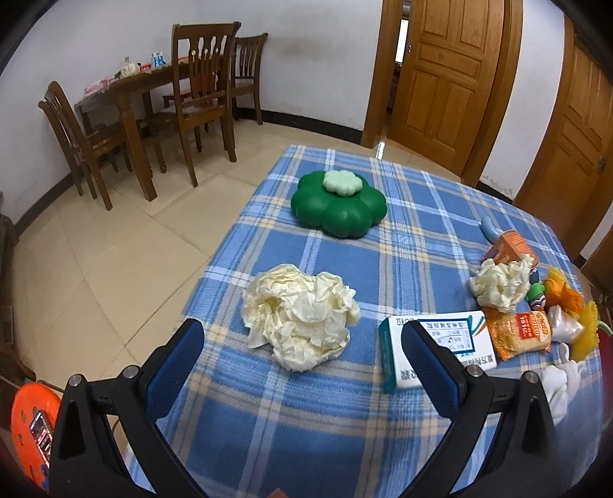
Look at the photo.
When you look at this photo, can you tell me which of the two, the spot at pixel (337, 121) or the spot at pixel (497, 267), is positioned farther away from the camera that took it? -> spot at pixel (337, 121)
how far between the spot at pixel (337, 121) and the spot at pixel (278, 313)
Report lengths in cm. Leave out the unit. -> 196.6
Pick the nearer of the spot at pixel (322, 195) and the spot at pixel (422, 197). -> spot at pixel (322, 195)
